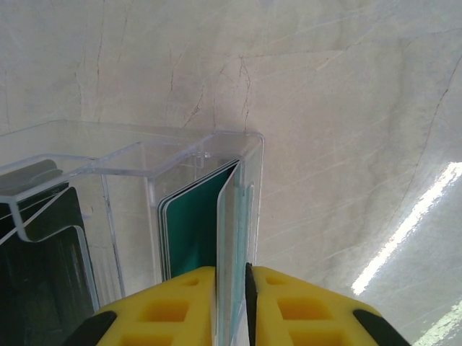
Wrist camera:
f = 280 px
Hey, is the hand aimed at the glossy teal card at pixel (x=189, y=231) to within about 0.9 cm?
No
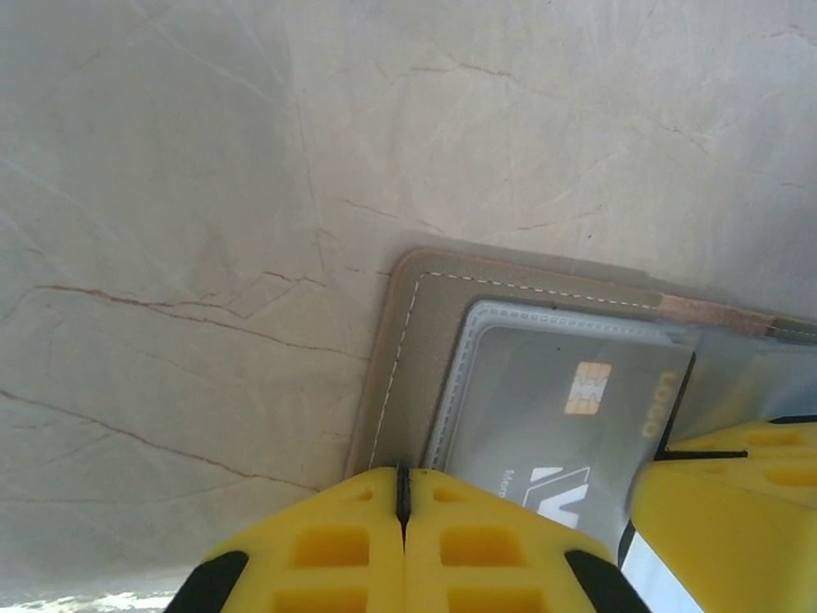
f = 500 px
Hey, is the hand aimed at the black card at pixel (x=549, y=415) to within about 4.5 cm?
Yes
